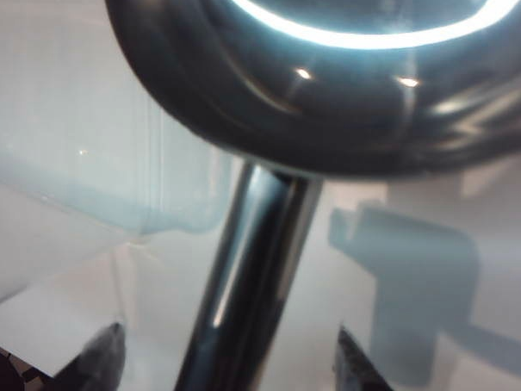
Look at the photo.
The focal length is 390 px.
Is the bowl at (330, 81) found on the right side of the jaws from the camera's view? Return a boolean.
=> True
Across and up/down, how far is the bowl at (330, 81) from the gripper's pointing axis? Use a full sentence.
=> To line the gripper up with the bowl at (330, 81) in its own frame, it should move 27mm to the right and 46mm up.
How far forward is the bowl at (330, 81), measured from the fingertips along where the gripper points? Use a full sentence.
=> The axial distance from the jaws to the bowl at (330, 81) is 57mm.
